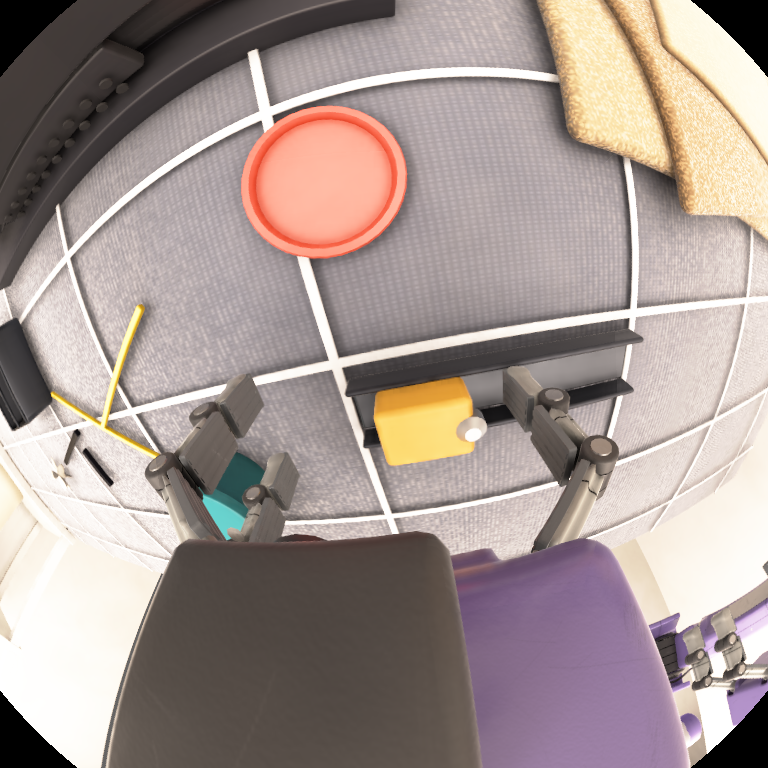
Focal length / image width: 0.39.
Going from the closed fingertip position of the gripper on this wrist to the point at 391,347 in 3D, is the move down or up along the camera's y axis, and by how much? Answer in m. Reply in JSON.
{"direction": "up", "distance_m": 0.034}

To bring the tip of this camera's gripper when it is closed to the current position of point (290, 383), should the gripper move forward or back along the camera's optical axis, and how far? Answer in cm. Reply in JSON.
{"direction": "forward", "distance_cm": 3.0}

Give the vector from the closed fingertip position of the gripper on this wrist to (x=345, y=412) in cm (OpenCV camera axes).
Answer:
(-2.6, 0.5, 4.0)

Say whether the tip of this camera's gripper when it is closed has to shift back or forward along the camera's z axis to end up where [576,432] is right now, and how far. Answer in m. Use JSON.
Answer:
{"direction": "back", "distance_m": 0.060}

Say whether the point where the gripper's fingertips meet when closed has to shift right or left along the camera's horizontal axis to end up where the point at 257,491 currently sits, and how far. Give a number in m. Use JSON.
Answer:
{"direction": "left", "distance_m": 0.067}

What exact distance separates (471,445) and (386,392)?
0.171ft

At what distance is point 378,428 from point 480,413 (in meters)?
0.051

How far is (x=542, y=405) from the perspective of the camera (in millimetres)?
112

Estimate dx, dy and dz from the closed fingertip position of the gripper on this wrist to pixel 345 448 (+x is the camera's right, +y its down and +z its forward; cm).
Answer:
(-2.9, 3.3, 5.6)

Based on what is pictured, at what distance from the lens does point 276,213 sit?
0.124m

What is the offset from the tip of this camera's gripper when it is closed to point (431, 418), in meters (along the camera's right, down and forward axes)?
(0.021, 0.002, -0.017)

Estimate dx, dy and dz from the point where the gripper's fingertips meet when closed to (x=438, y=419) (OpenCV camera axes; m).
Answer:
(0.025, 0.003, -0.017)

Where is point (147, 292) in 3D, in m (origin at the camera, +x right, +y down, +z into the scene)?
(-0.161, -0.062, 0.150)

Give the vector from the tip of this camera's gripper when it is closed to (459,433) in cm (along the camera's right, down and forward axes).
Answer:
(3.6, 1.0, -1.4)

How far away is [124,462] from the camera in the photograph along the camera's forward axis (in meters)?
0.241

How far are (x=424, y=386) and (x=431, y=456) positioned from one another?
3.6 cm

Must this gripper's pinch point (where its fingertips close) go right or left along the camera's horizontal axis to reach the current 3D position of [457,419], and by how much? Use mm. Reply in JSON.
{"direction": "right", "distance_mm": 34}

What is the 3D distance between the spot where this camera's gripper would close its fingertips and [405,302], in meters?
0.059

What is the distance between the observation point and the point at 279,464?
0.158 metres

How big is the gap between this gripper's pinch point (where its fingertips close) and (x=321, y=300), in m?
0.070
